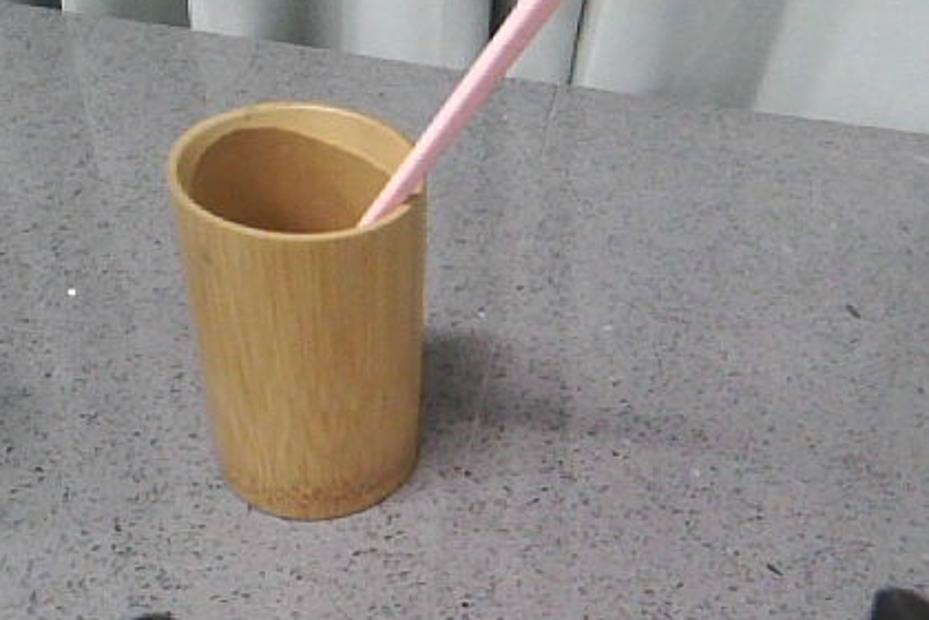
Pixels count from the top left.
1. In the real world, how wide is the yellow-brown bamboo cylinder at (306,300) (cm)?
7 cm.
2. Estimate the camera's range to the yellow-brown bamboo cylinder at (306,300). Report lengths in cm.
33 cm.
3. How long is it, the yellow-brown bamboo cylinder at (306,300) (cm)?
15 cm.
